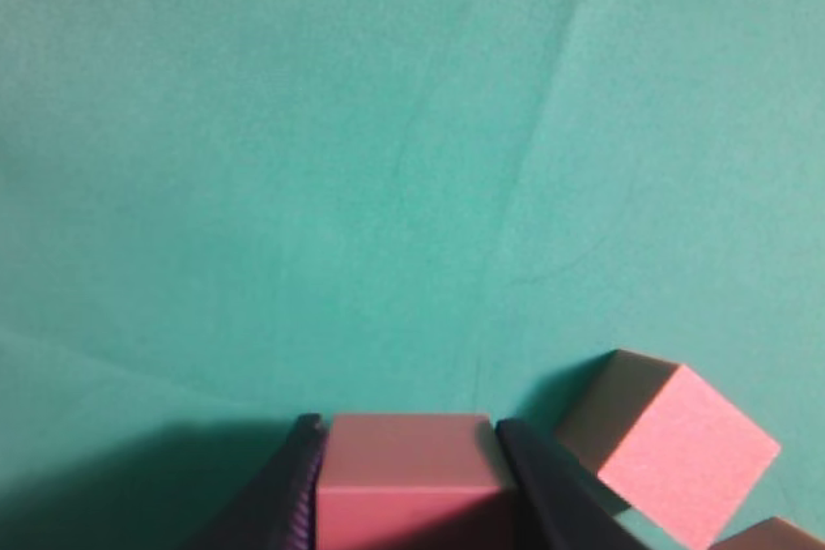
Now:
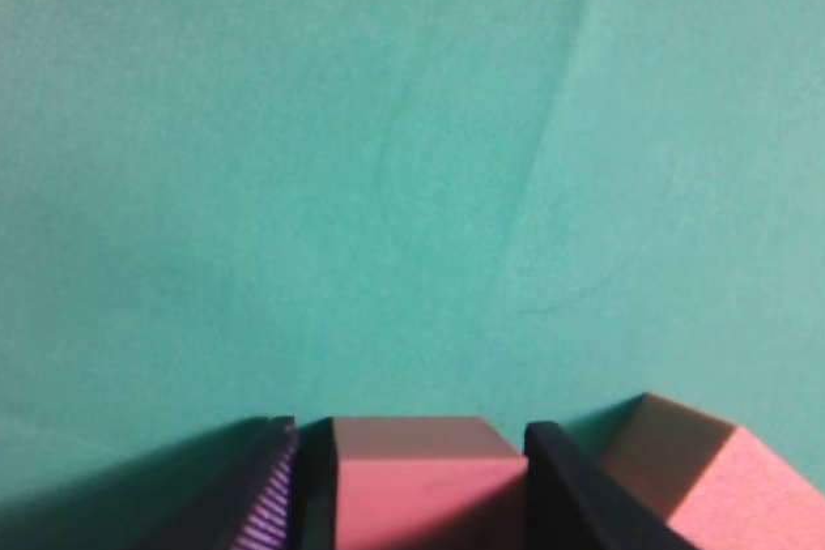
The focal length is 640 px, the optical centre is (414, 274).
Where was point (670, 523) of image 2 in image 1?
[623, 444]
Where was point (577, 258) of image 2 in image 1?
[559, 237]
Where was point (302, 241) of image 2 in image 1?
[337, 221]
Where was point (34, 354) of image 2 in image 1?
[129, 308]
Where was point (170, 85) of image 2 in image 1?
[235, 99]
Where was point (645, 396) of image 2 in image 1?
[616, 351]
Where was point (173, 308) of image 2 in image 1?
[235, 274]
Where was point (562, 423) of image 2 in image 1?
[547, 373]
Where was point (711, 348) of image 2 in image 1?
[672, 313]
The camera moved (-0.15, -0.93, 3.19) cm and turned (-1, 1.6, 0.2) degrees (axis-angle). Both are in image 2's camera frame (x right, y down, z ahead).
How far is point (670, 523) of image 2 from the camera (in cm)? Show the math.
Same point in image 1: (623, 444)
Lens distortion: small
Without the rotation = (623, 444) rotated by (1, -1.6, -0.2) degrees = (603, 430)
Disparity in y = 430 − 523 = -93 px
Pixels from centre = 430 − 274 = 156 px
Depth = (focal length × move down − pixels from centre × move ahead) ÷ disparity = (640 × (-0.93) − 156 × 3.19) ÷ (-93) = (-595.2 − 497.64) ÷ (-93) = -1092.84 ÷ (-93) = 11.8 cm
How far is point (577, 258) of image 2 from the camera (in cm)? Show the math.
Same point in image 1: (559, 237)
Lens distortion: small
Without the rotation = (559, 237) rotated by (1, -1.6, -0.2) degrees = (540, 226)
Disparity in x = 540 − 577 = -37 px
Pixels from centre = 540 − 414 = 126 px
Depth = (focal length × move right − pixels from centre × move ahead) ÷ disparity = (640 × (-0.15) − 126 × 3.19) ÷ (-37) = (-96 − 401.94) ÷ (-37) = -497.94 ÷ (-37) = 13.5 cm
